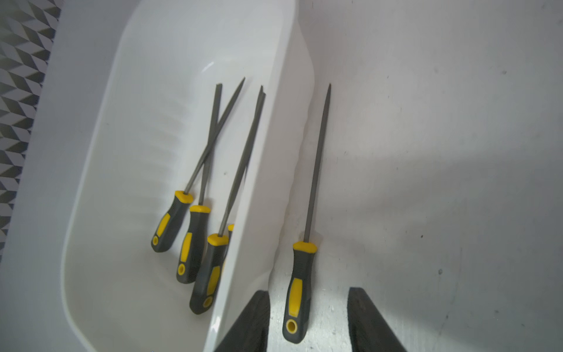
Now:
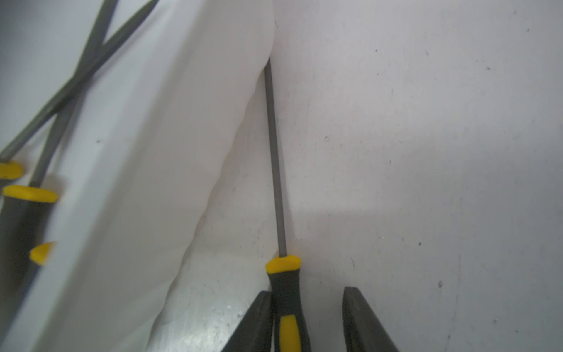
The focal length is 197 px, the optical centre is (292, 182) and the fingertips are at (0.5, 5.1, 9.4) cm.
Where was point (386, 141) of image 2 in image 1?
[393, 152]
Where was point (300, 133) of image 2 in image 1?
[326, 150]
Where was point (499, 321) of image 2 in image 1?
[498, 310]
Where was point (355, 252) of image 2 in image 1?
[365, 239]
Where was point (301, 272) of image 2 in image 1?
[320, 251]
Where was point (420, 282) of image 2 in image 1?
[420, 268]
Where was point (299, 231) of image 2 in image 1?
[324, 221]
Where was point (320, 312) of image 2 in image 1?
[337, 280]
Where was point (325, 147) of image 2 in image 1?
[344, 159]
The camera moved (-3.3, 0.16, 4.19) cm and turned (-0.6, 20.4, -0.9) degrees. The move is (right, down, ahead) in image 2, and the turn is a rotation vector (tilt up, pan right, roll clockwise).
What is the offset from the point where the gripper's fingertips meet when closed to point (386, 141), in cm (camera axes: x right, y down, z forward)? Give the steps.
Match in image 1: (393, 152)
Lens distortion: small
Without the rotation = (393, 152) rotated by (0.6, -20.4, 0.9) degrees = (316, 154)
Shift in x = 316 - 386 = -70 px
Pixels from centre = 316 - 292 = 24 px
Depth = (focal length · move right - pixels from centre · move ahead) / shift = (197 · (-3.3) - 24 · 4.19) / (-70) = (-650.1 - 100.56) / (-70) = -750.66 / (-70) = 10.7 cm
Right of the camera = (x - centre x) · depth / focal length = (386 - 292) · 10.7 / 197 = 5.1 cm
Down from the camera = (y - centre y) · depth / focal length = (141 - 182) · 10.7 / 197 = -2.2 cm
From the fingertips = (right, down, depth) - fingertips = (5.1, -2.2, 10.7) - (0.5, 5.1, 9.4) = (4.6, -7.3, 1.3) cm
If I closed now, would that point be between the fingertips? no
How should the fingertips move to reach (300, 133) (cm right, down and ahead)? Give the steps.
Match in image 1: (326, 150)
Lens distortion: small
Without the rotation = (326, 150) rotated by (0.6, -20.4, 0.9) degrees = (256, 148)
Shift in x = 256 - 300 = -44 px
Pixels from centre = 256 - 292 = -36 px
Depth = (focal length · move right - pixels from centre · move ahead) / shift = (197 · (-3.3) - (-36) · 4.19) / (-44) = (-650.1 - (-150.84)) / (-44) = -499.26 / (-44) = 11.3 cm
Right of the camera ≈ 0.5 cm
Down from the camera ≈ -2.6 cm
From the fingertips = (right, down, depth) - fingertips = (0.5, -2.6, 11.3) - (0.5, 5.1, 9.4) = (0.0, -7.7, 1.9) cm
If I closed now, would that point be between the fingertips? no
